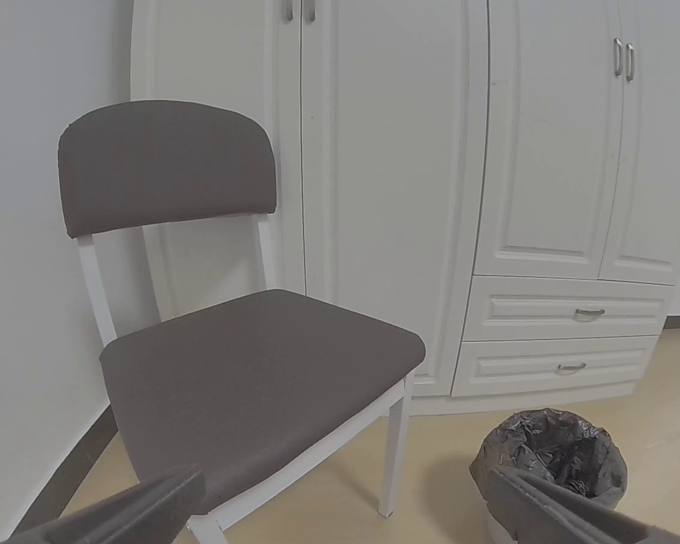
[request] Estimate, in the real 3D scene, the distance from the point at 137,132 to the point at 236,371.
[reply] 402mm
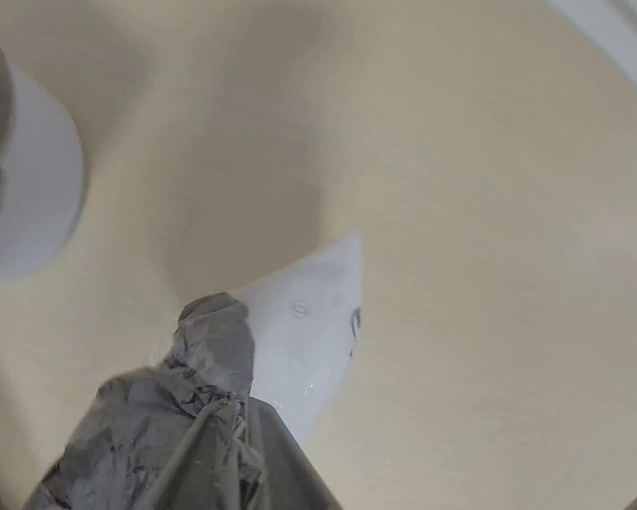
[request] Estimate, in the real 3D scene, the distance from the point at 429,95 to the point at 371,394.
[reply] 251mm
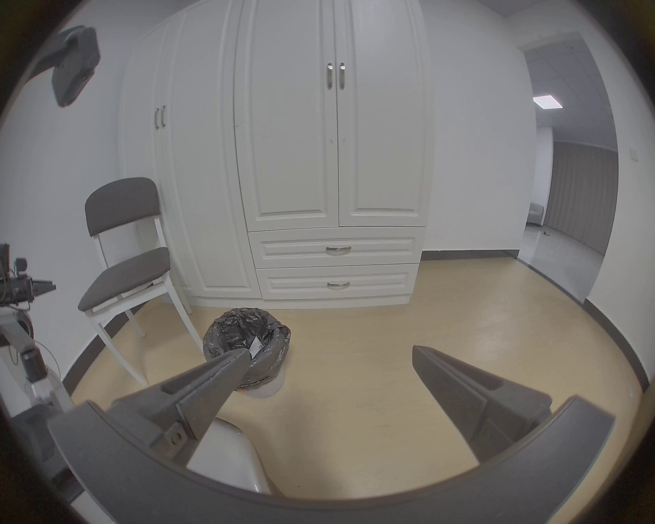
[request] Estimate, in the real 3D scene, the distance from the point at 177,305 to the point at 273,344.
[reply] 419mm
